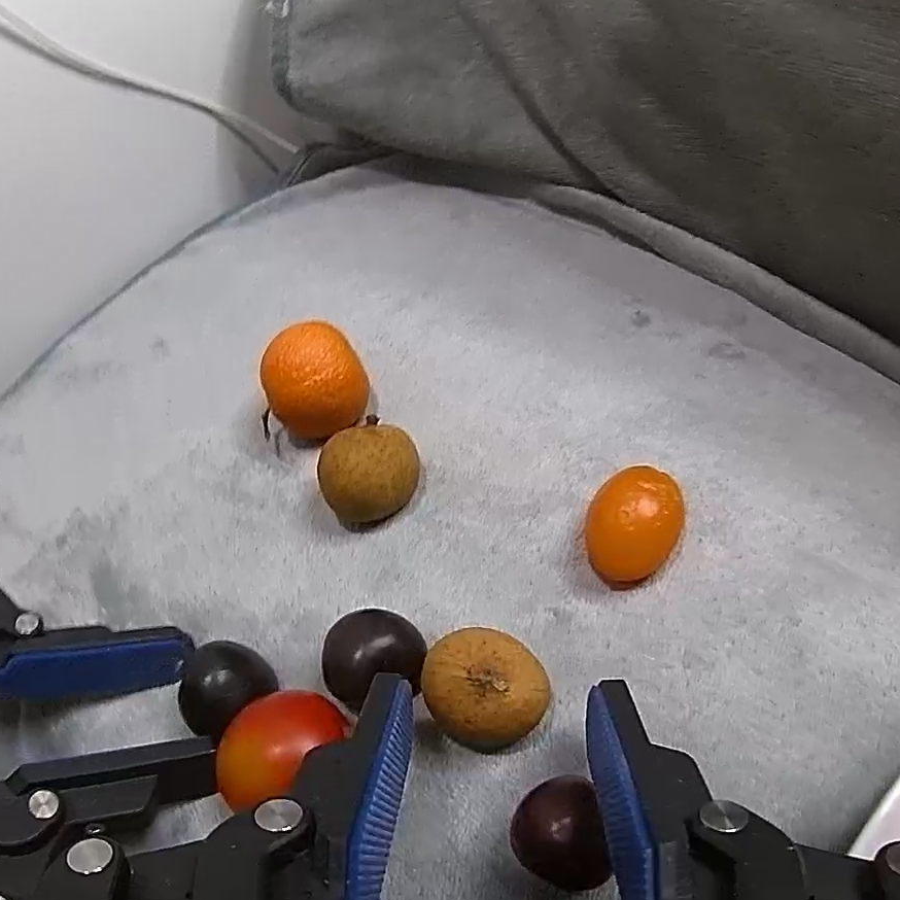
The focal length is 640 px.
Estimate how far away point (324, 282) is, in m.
0.25
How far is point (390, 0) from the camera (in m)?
0.22
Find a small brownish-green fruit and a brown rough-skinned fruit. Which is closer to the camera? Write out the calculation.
Small brownish-green fruit: at (371, 462), depth ≈ 16.5 cm
Brown rough-skinned fruit: at (485, 686), depth ≈ 12.5 cm
Compare the depths: 12.5 < 16.5
Closer to the camera: brown rough-skinned fruit
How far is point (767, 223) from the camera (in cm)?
19.6
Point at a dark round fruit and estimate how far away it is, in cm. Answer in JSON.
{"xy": [559, 844], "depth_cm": 10.9}
